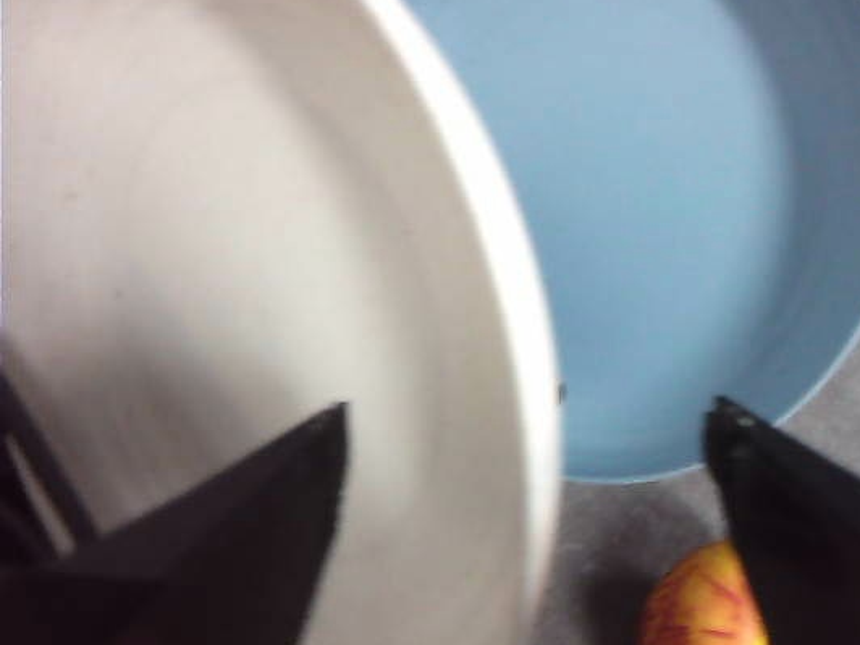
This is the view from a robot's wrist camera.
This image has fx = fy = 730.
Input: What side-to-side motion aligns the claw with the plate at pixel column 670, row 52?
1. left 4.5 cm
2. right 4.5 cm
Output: 2. right 4.5 cm
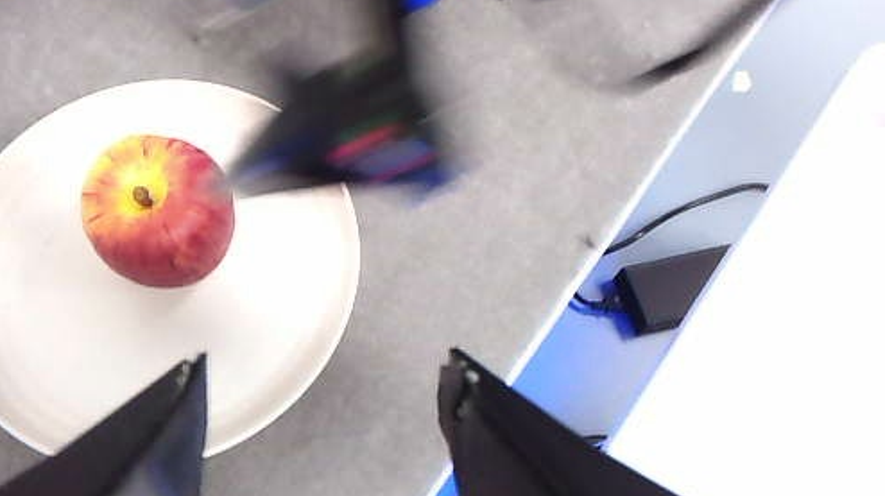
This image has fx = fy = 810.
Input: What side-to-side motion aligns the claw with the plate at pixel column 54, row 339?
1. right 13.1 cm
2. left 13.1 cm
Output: 2. left 13.1 cm
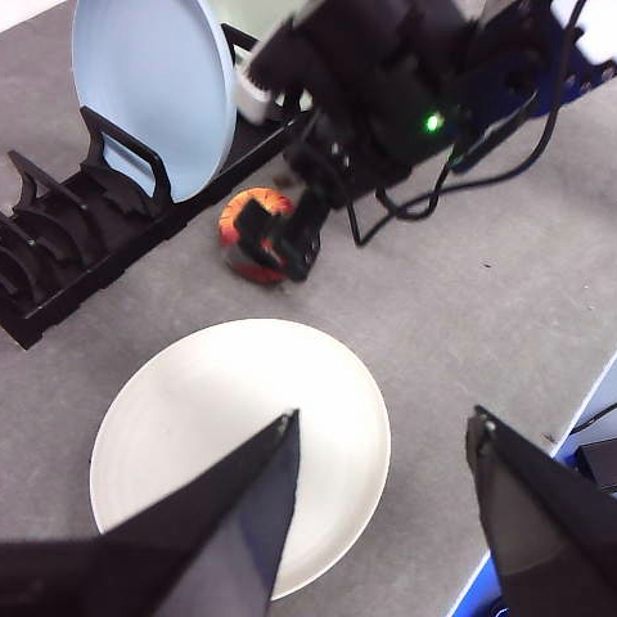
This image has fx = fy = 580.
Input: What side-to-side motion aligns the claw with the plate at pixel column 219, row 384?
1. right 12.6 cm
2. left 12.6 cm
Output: 2. left 12.6 cm
